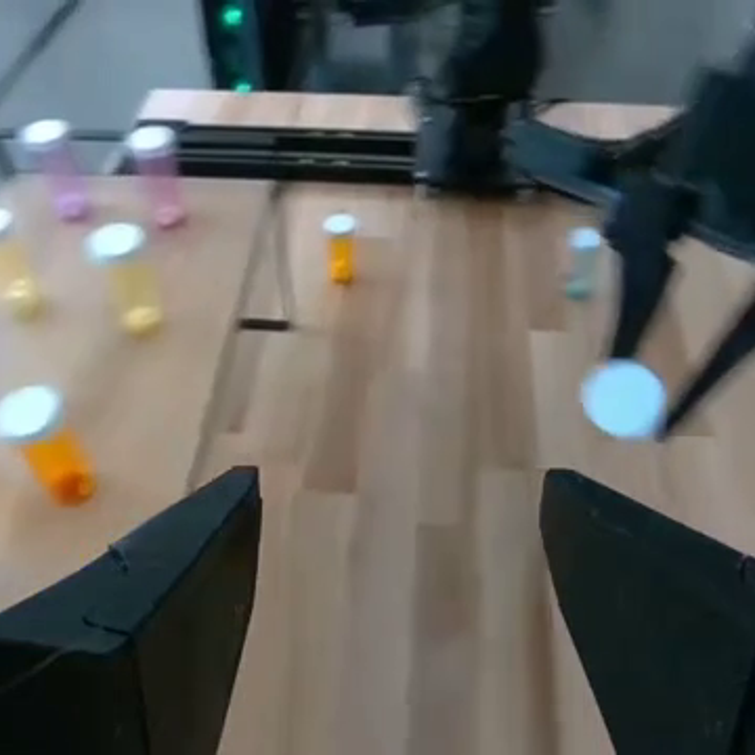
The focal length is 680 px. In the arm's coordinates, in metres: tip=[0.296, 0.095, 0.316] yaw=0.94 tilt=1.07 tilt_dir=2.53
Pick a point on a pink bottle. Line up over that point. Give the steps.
Pink bottle: pixel (154, 137)
Spot straight below the gripper: below the picture
Offset right in the picture ≈ -0.136 m
Offset up in the picture ≈ 0.325 m
Picture right, in the arm's axes = (cos(yaw), sin(yaw)) = (cos(0.94), sin(0.94)) = (0.590, 0.808)
Picture up, in the arm's axes = (-sin(yaw), cos(yaw)) = (-0.808, 0.590)
Move = offset right × picture right + offset up × picture up = -0.136 × (0.590, 0.808) + 0.325 × (-0.808, 0.590) = (-0.343, 0.082) m
New position = tip + move = (0.296, 0.095) + (-0.343, 0.082) = (-0.047, 0.177) m
Length of the move = √((-0.343)² + 0.082²) = 0.353 m
Lined up already (within 0.02 m)? 0.353 ≥ 0.02, so no
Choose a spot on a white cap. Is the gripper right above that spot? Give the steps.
White cap: pixel (28, 412)
Spot straight below the gripper: below the picture
Offset right in the picture ≈ -0.149 m
Offset up in the picture ≈ 0.118 m
Picture right, in the arm's axes = (cos(yaw), sin(yaw)) = (cos(0.94), sin(0.94)) = (0.590, 0.808)
Picture up, in the arm's axes = (-sin(yaw), cos(yaw)) = (-0.808, 0.590)
Move = offset right × picture right + offset up × picture up = -0.149 × (0.590, 0.808) + 0.118 × (-0.808, 0.590) = (-0.183, -0.051) m
New position = tip + move = (0.296, 0.095) + (-0.183, -0.051) = (0.113, 0.044) m
Length of the move = √((-0.183)² + (-0.051)²) = 0.190 m
Lined up (within 0.02 m)? 0.190 ≥ 0.02, so no
